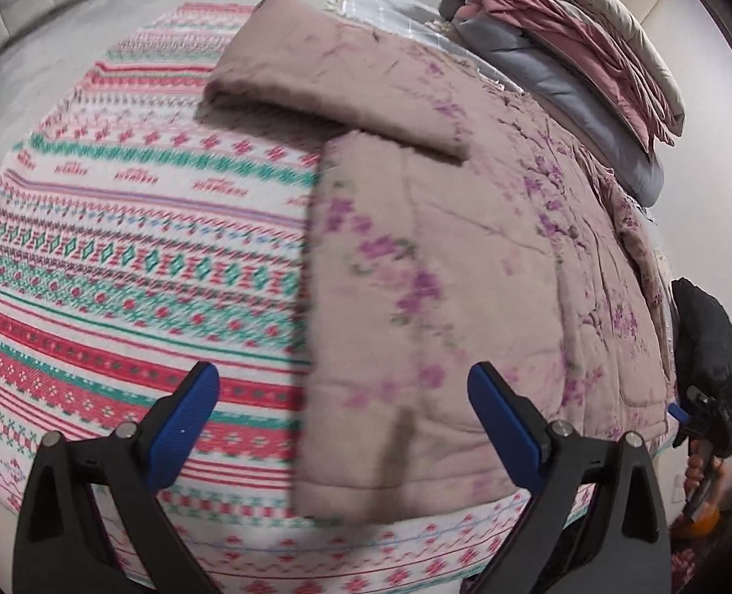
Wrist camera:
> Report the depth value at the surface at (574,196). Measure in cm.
roughly 35.2 cm
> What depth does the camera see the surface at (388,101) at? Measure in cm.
roughly 21.4 cm
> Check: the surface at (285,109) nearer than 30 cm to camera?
yes
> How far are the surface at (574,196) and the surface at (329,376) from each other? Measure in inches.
roughly 17.0 in
